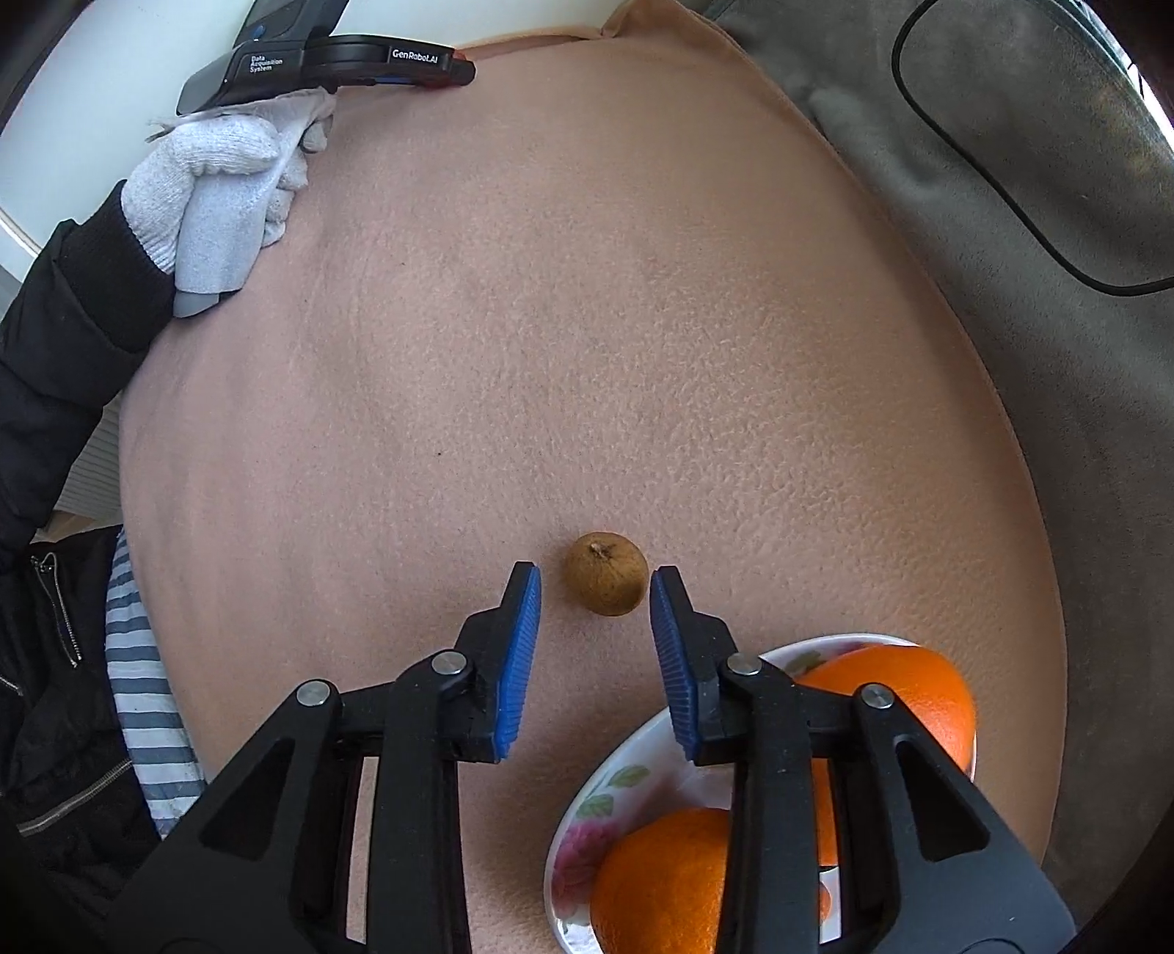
(1) vertically in the picture, does the small tan fruit at pixel <605, 568> go down or up to reach the floral white plate at pixel <646, 780>?
Solution: Down
(2) Is the gripper opening of 1.3 centimeters wide enough to fit around the small tan fruit at pixel <605, 568>?
Solution: No
